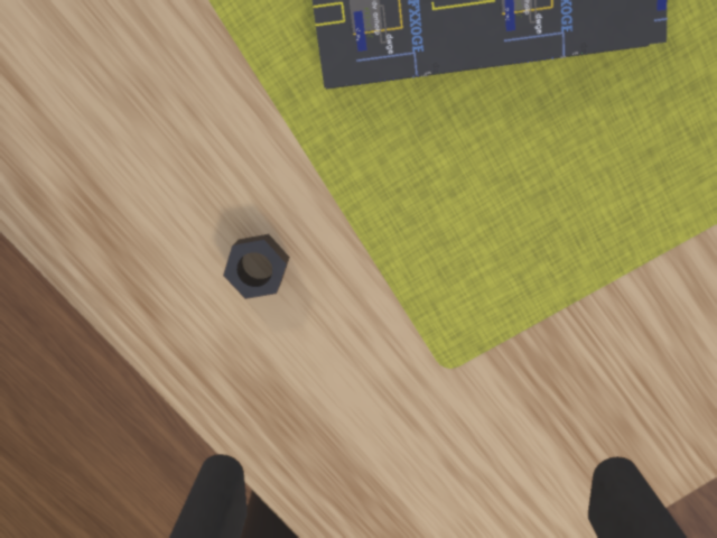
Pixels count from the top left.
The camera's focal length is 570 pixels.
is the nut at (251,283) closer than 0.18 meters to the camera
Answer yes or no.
no
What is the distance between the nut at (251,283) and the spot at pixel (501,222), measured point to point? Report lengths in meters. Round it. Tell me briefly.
Around 0.18 meters.
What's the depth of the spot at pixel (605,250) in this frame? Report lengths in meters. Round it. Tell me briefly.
Around 0.40 meters.
